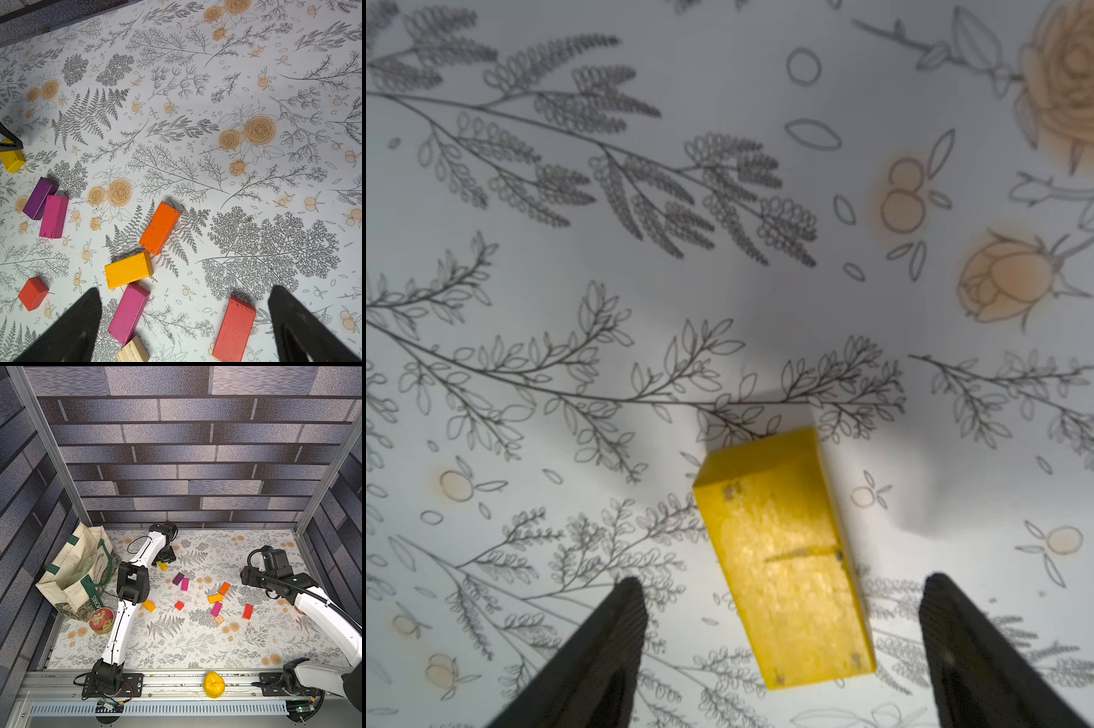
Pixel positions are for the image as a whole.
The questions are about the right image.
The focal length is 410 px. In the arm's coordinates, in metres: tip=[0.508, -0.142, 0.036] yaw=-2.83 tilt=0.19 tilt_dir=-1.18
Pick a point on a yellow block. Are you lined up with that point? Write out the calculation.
Yellow block: at (776, 536)
Going straight down, the gripper lands at: (778, 590)
Error right in the picture ≈ -0.001 m
Error up in the picture ≈ 0.014 m
Picture right, in the arm's axes = (cos(yaw), sin(yaw)) = (cos(-2.83), sin(-2.83)) = (-0.952, -0.307)
Picture up, in the arm's axes = (-sin(yaw), cos(yaw)) = (0.307, -0.952)
Move = error right * picture right + error up * picture up = -0.001 * (-0.952, -0.307) + 0.014 * (0.307, -0.952) = (0.005, -0.013) m
Target = tip + move = (0.508, -0.142) + (0.005, -0.013) = (0.513, -0.155) m
Length of the move = sqrt(0.005^2 + (-0.013)^2) = 0.014 m
Lined up (within 0.02 m)? 0.014 < 0.02, so yes
